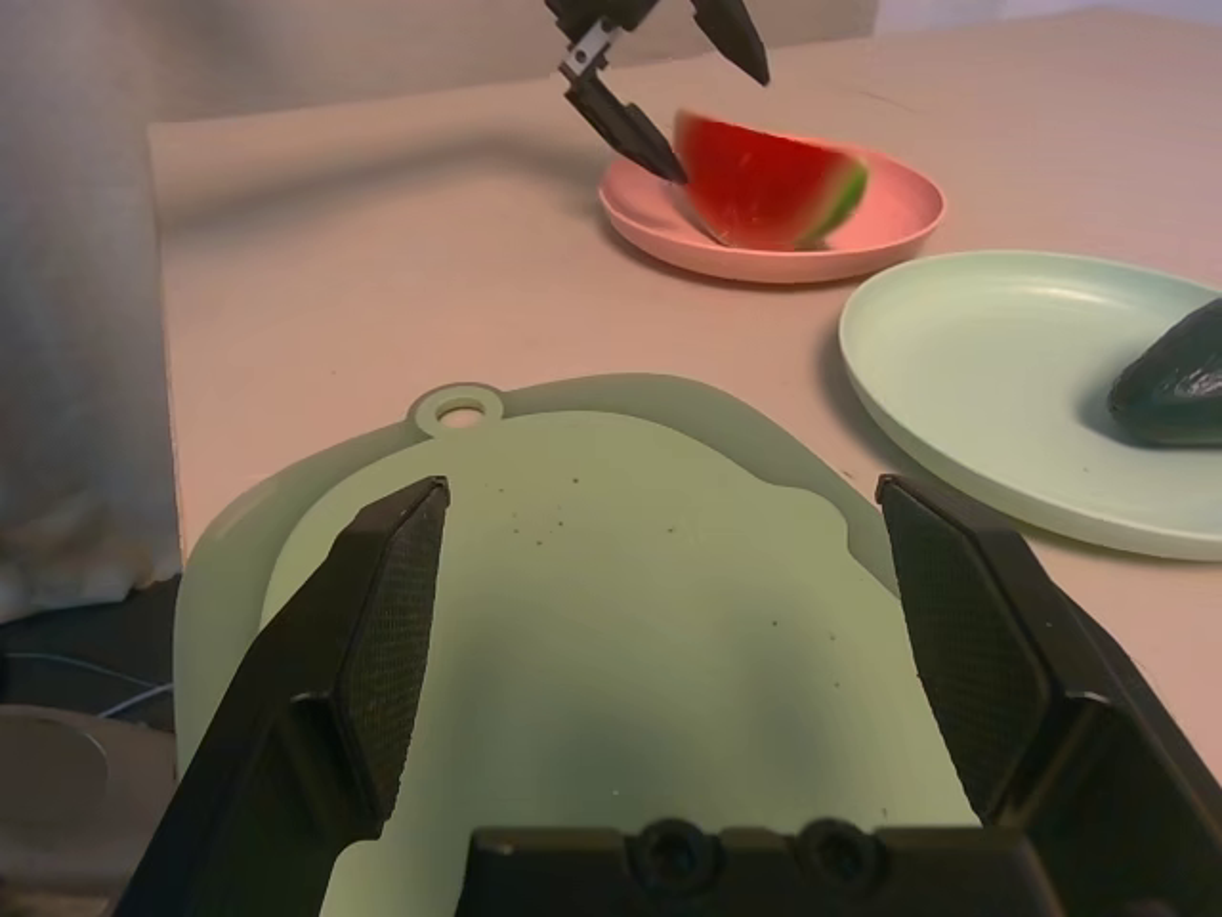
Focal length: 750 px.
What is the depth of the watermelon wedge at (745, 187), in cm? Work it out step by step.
Physical size ≈ 8.7 cm
Edges: (688, 173), (851, 213)
Size in pixels = √((851 − 688)² + (213 − 173)²) = 168 px
Depth = focal length × physical size ÷ size in pixels = 750 × 8.7 ÷ 168 = 38.8 cm
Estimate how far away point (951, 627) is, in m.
0.102
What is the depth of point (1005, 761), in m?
0.085
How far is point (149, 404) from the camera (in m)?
0.952
